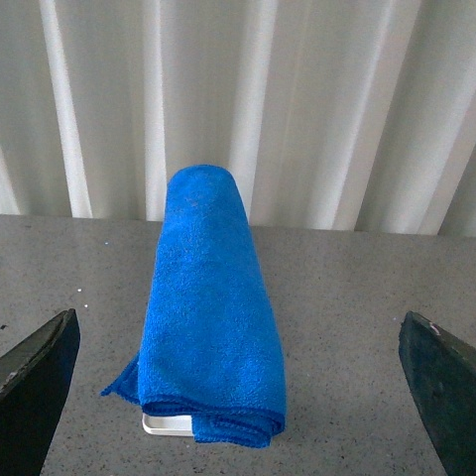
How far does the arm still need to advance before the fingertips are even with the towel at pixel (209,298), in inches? Around 8.0 in forward.
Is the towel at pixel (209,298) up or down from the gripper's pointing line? Shift down.
